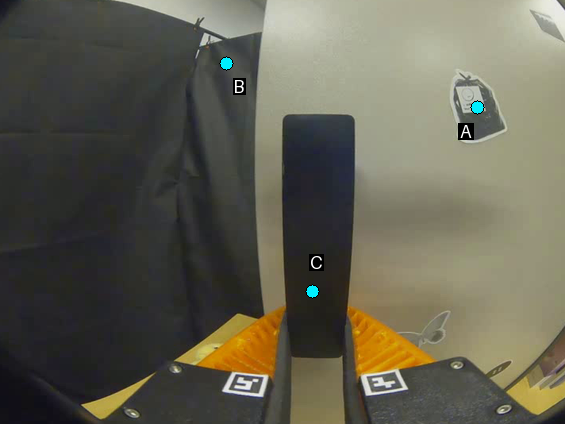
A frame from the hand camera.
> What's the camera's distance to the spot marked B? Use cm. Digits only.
99.1
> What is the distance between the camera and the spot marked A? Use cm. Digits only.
12.5
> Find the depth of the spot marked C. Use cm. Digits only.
12.0
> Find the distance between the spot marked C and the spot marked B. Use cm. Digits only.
122.7
